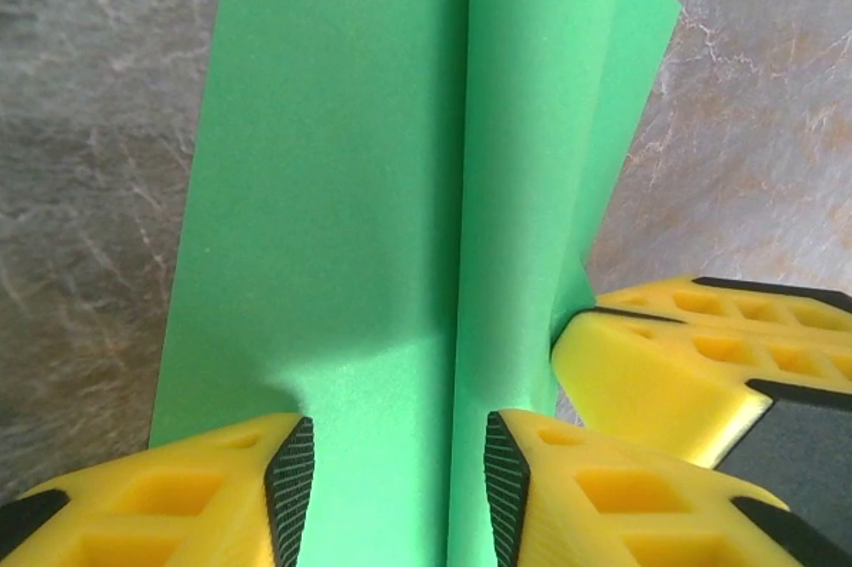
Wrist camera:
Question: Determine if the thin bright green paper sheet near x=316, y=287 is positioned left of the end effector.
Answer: Yep.

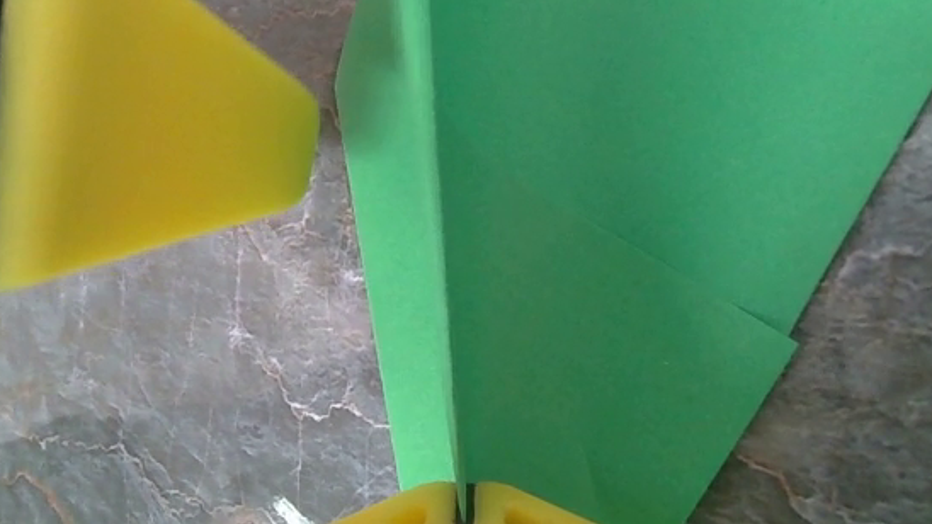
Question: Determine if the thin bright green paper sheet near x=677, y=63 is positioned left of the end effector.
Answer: Nope.

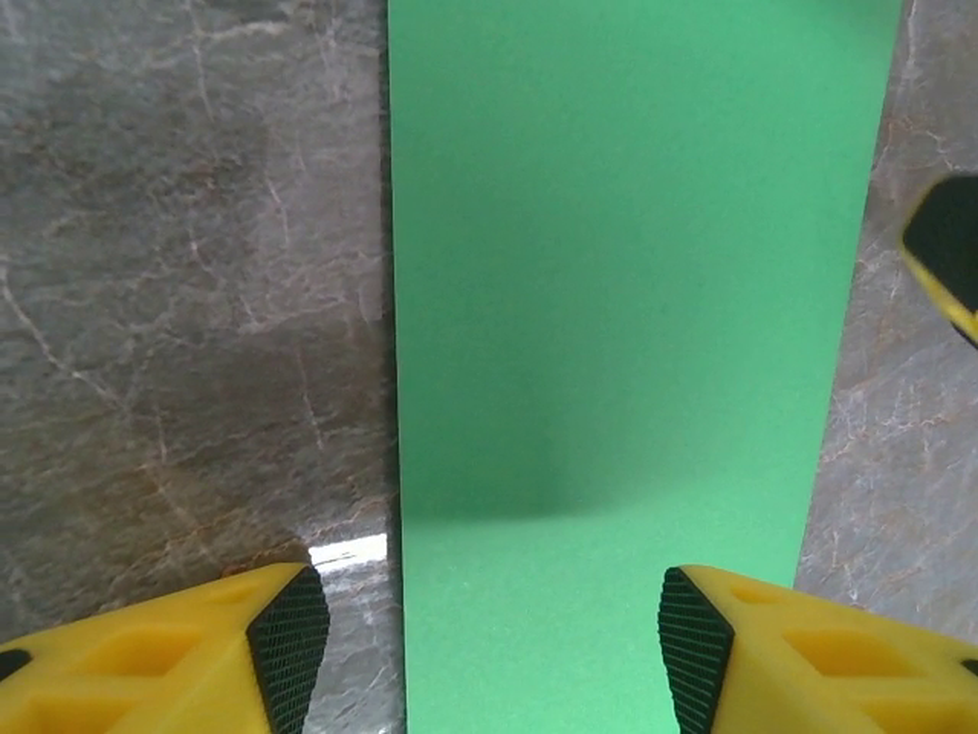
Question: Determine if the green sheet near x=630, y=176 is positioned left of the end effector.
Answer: Nope.

